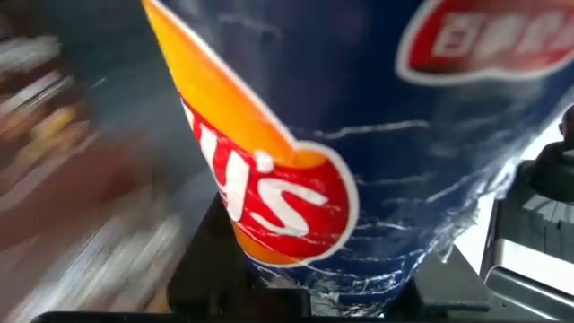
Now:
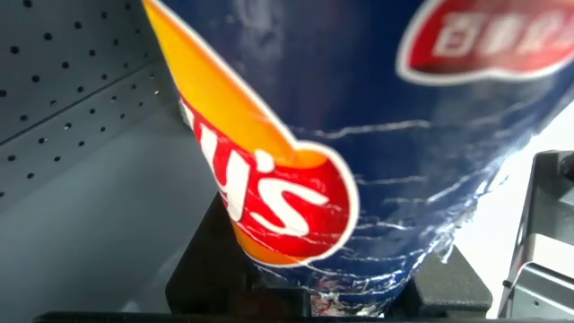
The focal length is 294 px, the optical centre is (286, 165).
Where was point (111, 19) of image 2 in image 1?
out of view
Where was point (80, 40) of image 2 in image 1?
out of view
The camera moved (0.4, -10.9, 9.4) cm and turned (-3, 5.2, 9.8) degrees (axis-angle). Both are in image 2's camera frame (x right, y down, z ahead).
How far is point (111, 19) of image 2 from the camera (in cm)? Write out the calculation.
Match in image 1: out of view, so can't triangulate
Estimated depth: about 26.2 cm
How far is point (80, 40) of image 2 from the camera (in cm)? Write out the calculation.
Match in image 1: out of view, so can't triangulate
Estimated depth: about 24.8 cm
